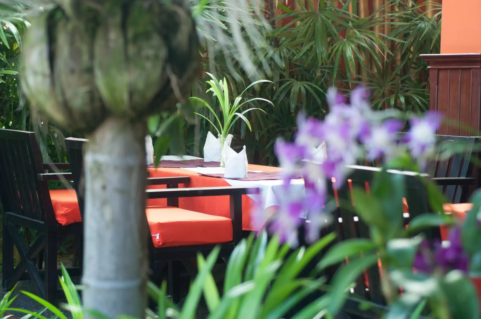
1. I'd like the distance from the camera to the folded white napkin at (235, 163).
(a) 13.7 feet
(b) 7.9 feet
a
2. how far is the brown placemat at (253, 176) from the orange seat cushion at (186, 227) in real life
(a) 3.3 feet
(b) 1.6 feet
b
3. Could you check if the orange seat cushion at (186, 227) is closer to the camera than 22 feet?
(a) Yes
(b) No
a
4. Distance of the glass vase from the lens?
(a) 14.9 feet
(b) 10.6 feet
a
5. Of pixel (463, 61) and the brown placemat at (253, 176), which sits deeper in the scene?
(a) the brown placemat at (253, 176)
(b) pixel (463, 61)
b
6. Of pixel (158, 227) and pixel (437, 267), which is a longer way from the camera?
(a) pixel (158, 227)
(b) pixel (437, 267)
a
